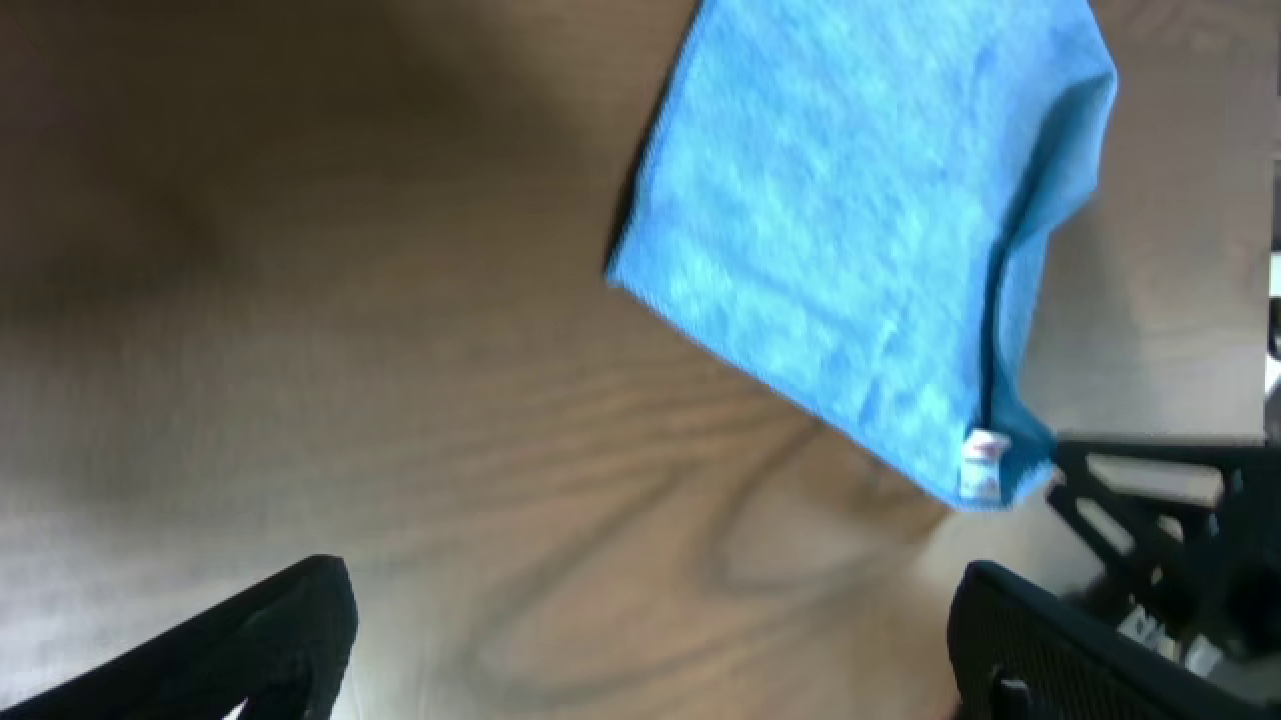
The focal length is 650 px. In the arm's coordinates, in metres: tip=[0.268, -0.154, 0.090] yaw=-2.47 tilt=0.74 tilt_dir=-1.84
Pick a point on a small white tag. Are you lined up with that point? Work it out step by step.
Small white tag: at (981, 461)
Where the gripper would land if it went straight down: (415, 467)
Gap right in the picture ≈ 0.285 m
Gap up in the picture ≈ -0.027 m
Picture right, in the arm's axes = (cos(yaw), sin(yaw)) = (cos(-2.47), sin(-2.47)) = (-0.783, -0.622)
Picture up, in the arm's axes = (-sin(yaw), cos(yaw)) = (0.622, -0.783)
Move = gap right * picture right + gap up * picture up = 0.285 * (-0.783, -0.622) + (-0.027) * (0.622, -0.783) = (-0.240, -0.156) m
Target = tip + move = (0.268, -0.154) + (-0.240, -0.156) = (0.028, -0.310) m
Distance to move = sqrt((-0.240)^2 + (-0.156)^2) = 0.286 m
Lined up (within 0.02 m)? 0.286 >= 0.02, so no
